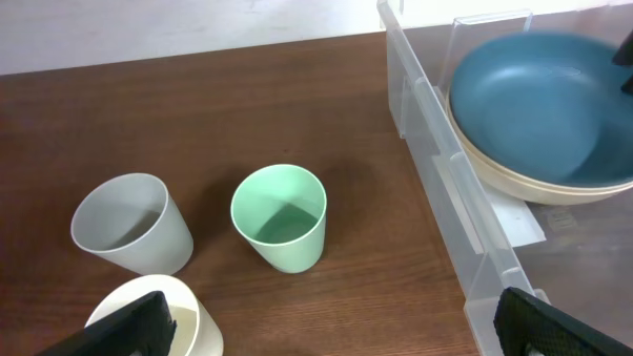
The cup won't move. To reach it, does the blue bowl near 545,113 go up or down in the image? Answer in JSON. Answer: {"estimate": "down"}
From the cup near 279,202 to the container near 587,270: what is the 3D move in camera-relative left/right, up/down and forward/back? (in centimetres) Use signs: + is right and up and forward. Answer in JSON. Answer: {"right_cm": 28.3, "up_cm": -6.1, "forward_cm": -1.9}
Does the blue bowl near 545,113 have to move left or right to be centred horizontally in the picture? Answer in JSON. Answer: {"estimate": "left"}
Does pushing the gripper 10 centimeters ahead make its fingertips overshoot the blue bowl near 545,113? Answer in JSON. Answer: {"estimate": false}
